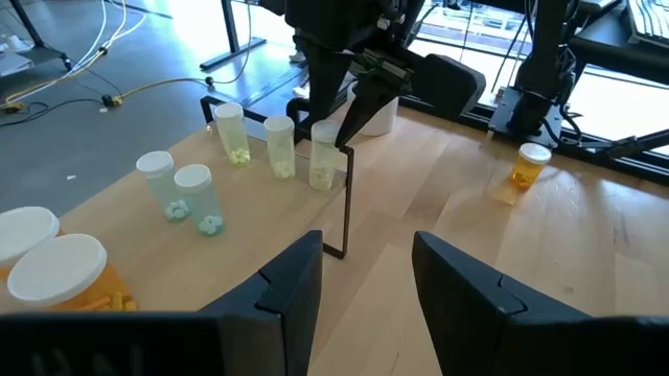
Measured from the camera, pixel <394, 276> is 44.3 cm away.
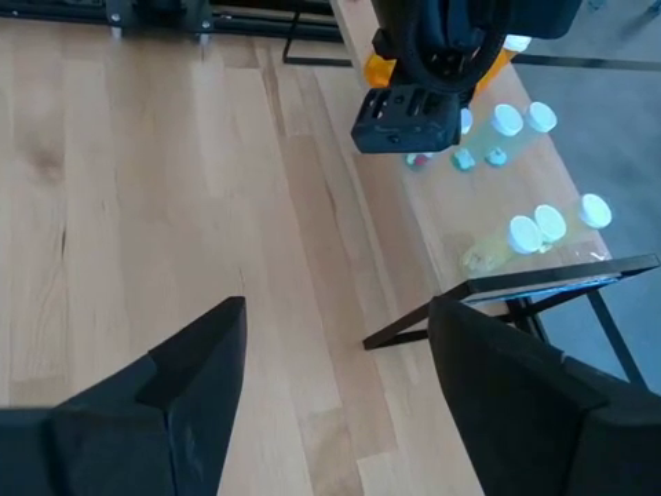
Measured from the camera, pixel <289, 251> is 48.7 cm away.
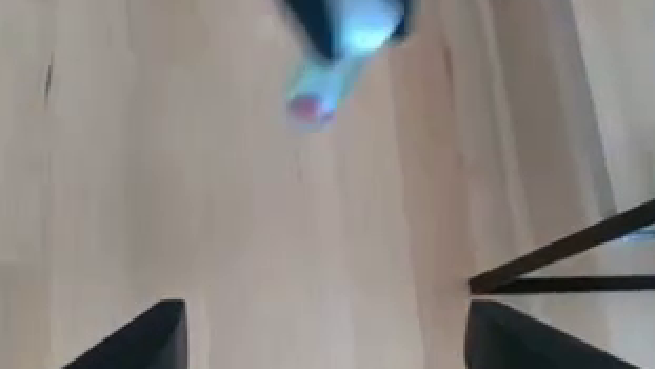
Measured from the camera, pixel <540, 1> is 58.6 cm away.
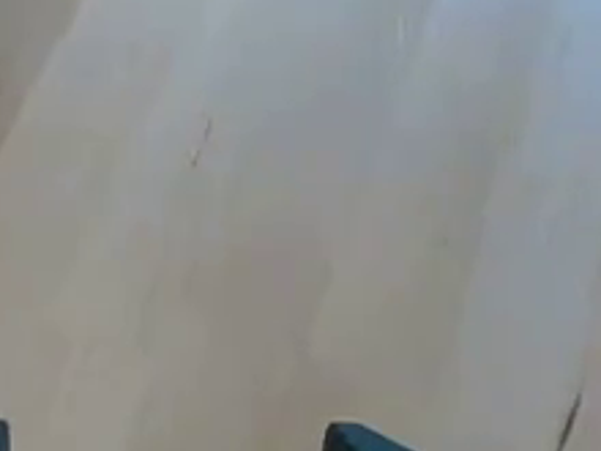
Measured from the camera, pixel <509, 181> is 39.1 cm away.
